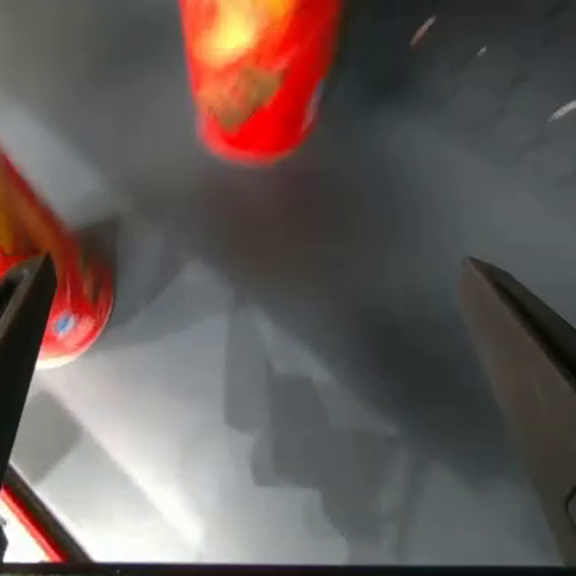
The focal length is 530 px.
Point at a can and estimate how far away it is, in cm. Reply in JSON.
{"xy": [261, 42], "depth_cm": 22.2}
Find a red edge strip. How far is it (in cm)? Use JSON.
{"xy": [20, 506], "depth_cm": 24.6}
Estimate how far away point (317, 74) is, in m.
0.251
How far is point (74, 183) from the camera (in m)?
0.322
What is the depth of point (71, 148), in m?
0.333
